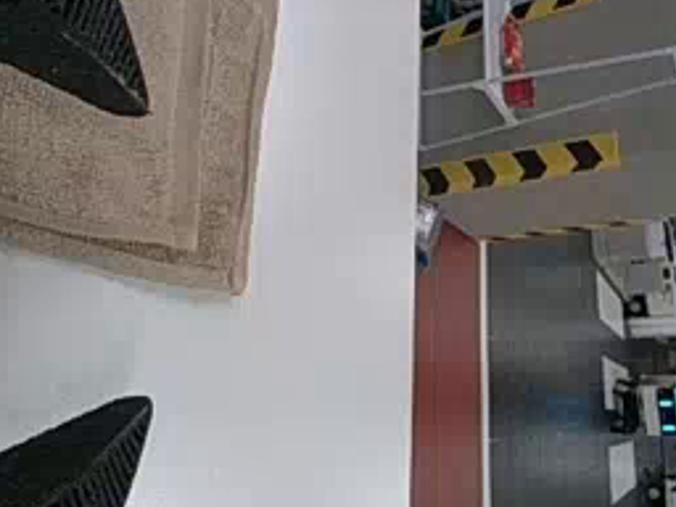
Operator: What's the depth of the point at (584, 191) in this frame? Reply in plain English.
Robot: Estimated at 2181 mm.
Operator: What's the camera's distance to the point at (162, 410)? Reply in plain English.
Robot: I'd say 233 mm.
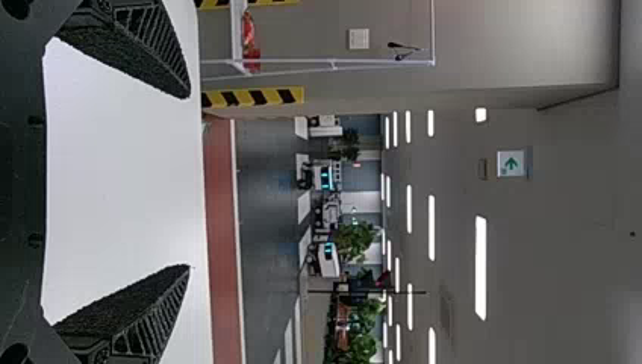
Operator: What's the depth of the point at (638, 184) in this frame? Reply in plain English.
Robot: Estimated at 1845 mm.
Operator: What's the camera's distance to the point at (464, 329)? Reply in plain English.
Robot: I'd say 4756 mm.
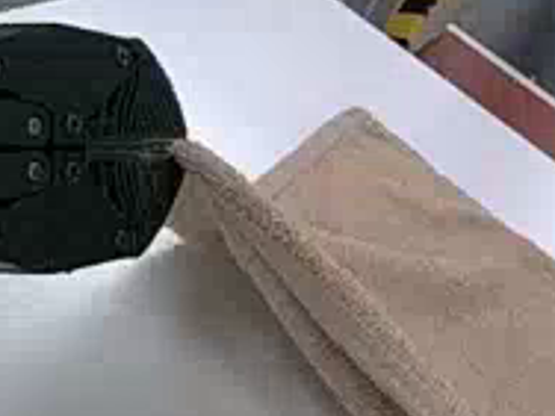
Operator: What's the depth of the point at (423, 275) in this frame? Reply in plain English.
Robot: Estimated at 354 mm.
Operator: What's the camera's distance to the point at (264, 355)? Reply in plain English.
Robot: I'd say 303 mm.
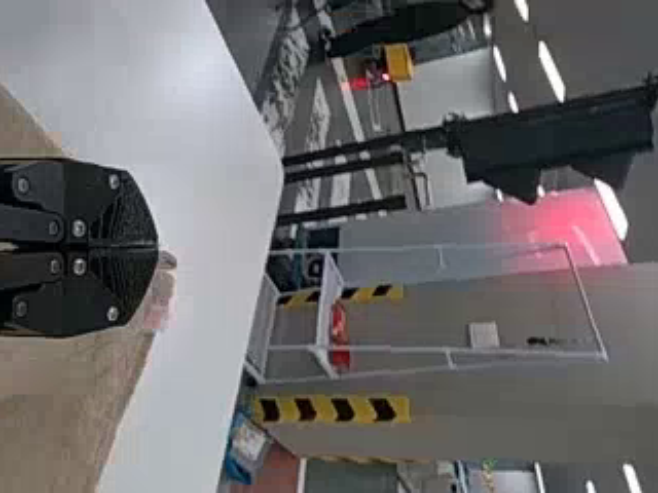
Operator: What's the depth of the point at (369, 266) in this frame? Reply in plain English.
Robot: Estimated at 2598 mm.
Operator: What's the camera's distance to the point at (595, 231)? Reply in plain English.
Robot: I'd say 2381 mm.
